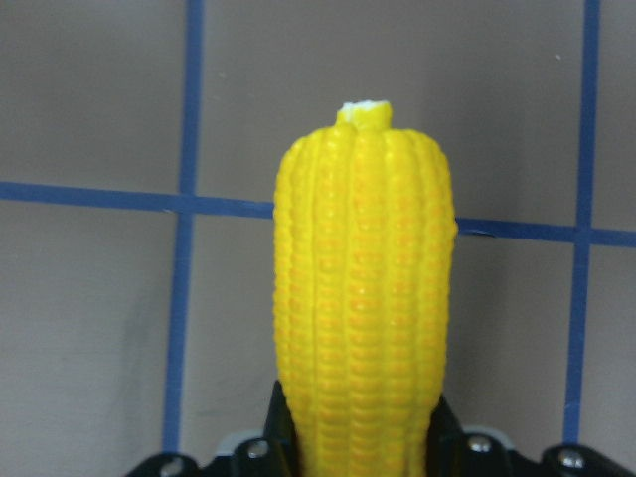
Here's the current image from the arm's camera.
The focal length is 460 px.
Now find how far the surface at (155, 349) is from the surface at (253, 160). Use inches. 4.8 in
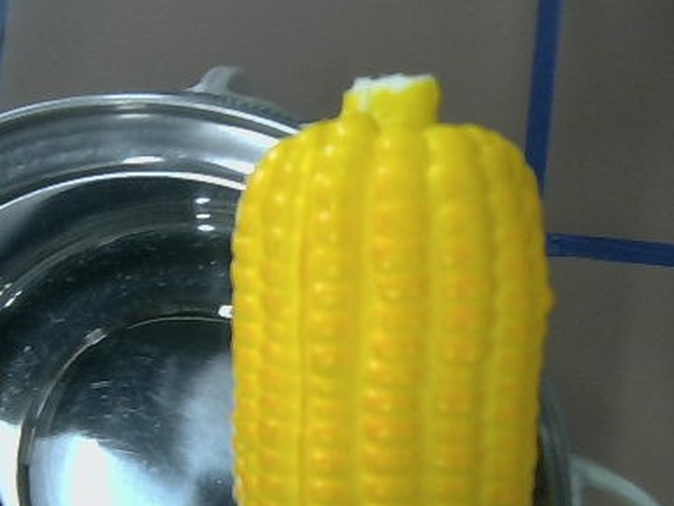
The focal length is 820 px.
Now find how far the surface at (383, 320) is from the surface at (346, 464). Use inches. 0.9 in
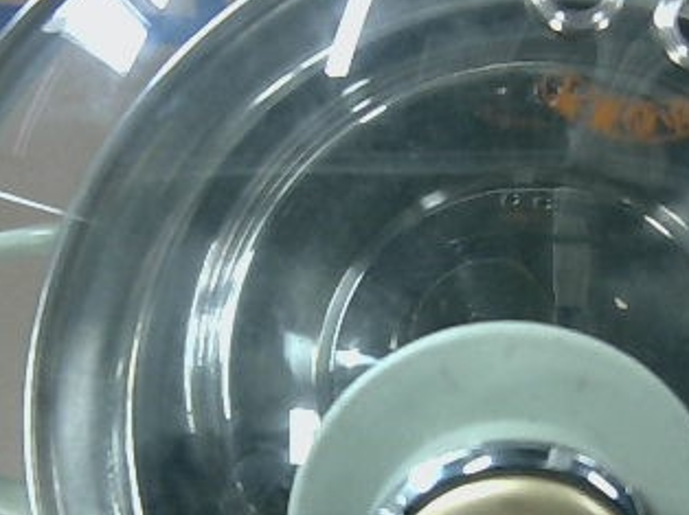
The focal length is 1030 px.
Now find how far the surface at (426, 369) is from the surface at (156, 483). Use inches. 3.4 in
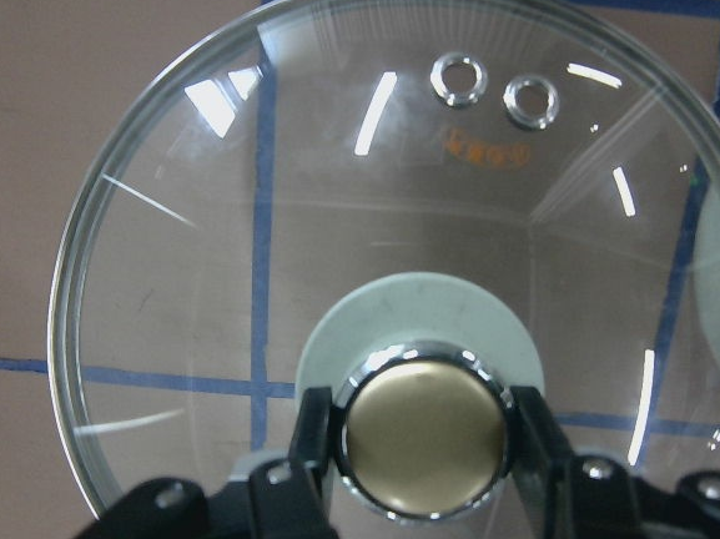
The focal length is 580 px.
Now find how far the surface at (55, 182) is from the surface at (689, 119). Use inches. 12.6 in
